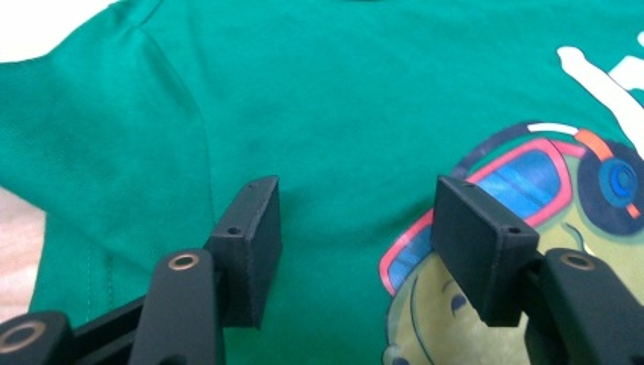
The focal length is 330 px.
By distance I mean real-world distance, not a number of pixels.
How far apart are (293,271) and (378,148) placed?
4.7 cm

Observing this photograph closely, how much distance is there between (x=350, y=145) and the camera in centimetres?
10.7

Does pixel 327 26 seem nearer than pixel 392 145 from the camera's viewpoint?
No

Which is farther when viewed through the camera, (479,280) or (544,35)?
(544,35)

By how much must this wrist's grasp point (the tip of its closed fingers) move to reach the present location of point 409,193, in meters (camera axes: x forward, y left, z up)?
(-0.014, -0.017, 0.004)

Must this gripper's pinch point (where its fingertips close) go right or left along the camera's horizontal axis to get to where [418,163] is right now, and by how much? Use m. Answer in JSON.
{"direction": "right", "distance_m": 0.021}

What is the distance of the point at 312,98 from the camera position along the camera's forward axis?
115 mm

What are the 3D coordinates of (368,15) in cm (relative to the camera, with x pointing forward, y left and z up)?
(13.2, -1.9, 6.7)

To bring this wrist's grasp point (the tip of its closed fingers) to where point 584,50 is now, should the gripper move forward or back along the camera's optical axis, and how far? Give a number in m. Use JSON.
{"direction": "forward", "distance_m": 0.018}

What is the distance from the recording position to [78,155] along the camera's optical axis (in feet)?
0.326

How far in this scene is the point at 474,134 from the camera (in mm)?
109

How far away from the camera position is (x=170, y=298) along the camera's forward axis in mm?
56

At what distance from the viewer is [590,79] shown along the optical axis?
0.123 metres

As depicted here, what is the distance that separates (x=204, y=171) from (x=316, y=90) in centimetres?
4.8

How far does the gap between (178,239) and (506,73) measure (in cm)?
12.9

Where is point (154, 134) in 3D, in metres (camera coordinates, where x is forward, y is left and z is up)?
(0.104, 0.053, 0.015)

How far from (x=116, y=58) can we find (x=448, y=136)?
119mm

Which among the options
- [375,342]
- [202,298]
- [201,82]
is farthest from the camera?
[201,82]

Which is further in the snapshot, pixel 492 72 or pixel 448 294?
pixel 492 72

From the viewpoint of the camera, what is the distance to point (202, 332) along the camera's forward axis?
49 millimetres

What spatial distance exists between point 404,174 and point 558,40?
0.098 metres

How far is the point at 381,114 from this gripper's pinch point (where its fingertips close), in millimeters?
33

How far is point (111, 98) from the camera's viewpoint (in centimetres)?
10.7

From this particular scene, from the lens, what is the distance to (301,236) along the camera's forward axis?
0.313 ft

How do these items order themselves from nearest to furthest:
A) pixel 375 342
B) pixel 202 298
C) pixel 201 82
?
1. pixel 202 298
2. pixel 375 342
3. pixel 201 82

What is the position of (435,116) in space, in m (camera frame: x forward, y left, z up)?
(0.114, -0.039, 0.023)
